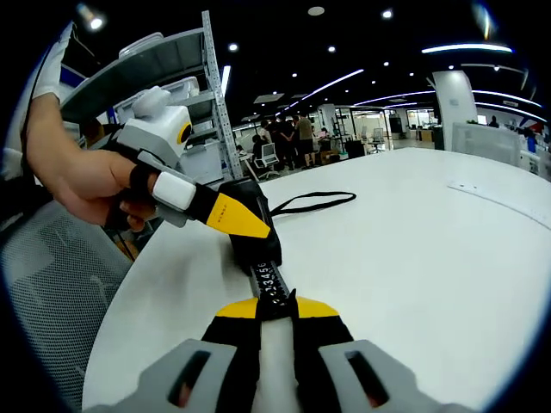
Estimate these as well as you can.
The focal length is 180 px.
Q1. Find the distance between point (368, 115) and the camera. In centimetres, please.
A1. 503.7 cm

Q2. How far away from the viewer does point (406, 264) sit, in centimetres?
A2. 12.4 cm

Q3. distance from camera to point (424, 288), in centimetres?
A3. 9.4 cm

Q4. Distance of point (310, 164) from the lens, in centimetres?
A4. 425.1 cm

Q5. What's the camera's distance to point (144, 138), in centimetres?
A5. 12.5 cm

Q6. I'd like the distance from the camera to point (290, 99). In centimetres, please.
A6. 508.8 cm

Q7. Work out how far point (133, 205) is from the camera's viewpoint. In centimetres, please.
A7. 13.4 cm

